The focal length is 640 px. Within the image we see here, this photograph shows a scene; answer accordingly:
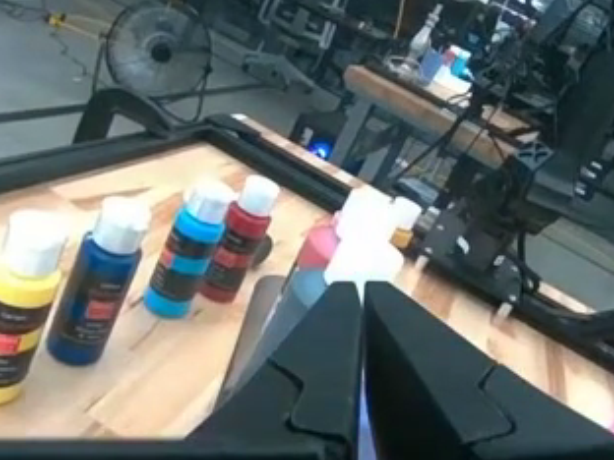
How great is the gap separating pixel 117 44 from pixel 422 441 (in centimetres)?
350.5

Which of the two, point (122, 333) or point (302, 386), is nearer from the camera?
point (302, 386)

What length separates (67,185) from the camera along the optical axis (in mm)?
557

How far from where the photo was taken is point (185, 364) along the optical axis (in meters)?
0.424

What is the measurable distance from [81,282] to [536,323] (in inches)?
21.68

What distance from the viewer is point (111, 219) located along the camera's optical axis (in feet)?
1.130

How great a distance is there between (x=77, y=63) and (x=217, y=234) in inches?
135.39

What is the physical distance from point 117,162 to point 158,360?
0.287m

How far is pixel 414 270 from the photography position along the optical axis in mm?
735

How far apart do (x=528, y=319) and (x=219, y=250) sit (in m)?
0.419

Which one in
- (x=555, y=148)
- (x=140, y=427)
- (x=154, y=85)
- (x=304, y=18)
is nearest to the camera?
(x=140, y=427)

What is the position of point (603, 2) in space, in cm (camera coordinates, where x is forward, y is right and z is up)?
(63.9, 30.6, 23.5)

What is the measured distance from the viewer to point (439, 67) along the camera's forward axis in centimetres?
238.2

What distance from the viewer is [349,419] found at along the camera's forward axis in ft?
0.205

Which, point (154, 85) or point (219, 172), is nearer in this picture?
point (219, 172)

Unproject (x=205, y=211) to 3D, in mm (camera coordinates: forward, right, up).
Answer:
(426, -67, 13)

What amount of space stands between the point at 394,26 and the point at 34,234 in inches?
166.36

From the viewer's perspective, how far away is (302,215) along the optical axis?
738mm

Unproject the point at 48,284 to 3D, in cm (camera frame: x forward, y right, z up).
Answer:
(30.6, -12.3, -2.5)

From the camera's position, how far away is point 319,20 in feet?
14.250

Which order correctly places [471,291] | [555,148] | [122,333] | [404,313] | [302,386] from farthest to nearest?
[471,291]
[555,148]
[122,333]
[404,313]
[302,386]

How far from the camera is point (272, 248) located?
0.623 meters

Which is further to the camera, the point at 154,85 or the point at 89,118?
the point at 154,85
